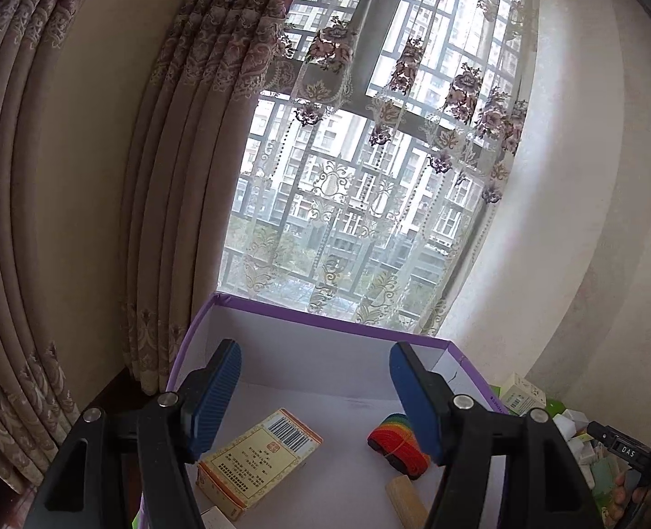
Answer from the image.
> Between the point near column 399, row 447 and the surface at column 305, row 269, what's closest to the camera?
The point near column 399, row 447.
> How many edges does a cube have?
A cube has twelve edges.
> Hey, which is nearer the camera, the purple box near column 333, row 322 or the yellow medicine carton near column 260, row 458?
The yellow medicine carton.
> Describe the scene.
A black gripper with blue pads reaches over a white bin with a purple rim that holds a few small items. Behind it is a bright window with a sheer, embroidered curtain, flanked by heavy brownish drapes. Tall buildings can be seen outside, and part of a hand holding a black device shows at the right.
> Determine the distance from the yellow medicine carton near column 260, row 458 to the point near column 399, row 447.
Approximately 6.0 inches.
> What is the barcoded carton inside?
The white bin with the purple rim
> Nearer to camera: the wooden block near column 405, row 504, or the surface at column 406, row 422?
The wooden block near column 405, row 504.
